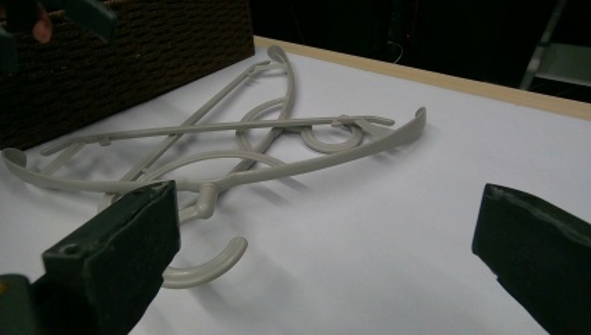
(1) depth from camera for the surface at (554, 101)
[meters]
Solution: The depth is 0.383 meters.
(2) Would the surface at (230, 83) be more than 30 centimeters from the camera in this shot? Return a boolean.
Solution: true
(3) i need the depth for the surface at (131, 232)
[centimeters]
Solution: Approximately 6.4 centimeters.
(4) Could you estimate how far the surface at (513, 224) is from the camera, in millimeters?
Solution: The depth is 71 millimeters.
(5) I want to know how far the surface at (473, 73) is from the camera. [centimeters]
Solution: 126.8 centimeters, roughly.
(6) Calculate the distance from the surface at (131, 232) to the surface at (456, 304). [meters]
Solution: They're about 0.185 meters apart.
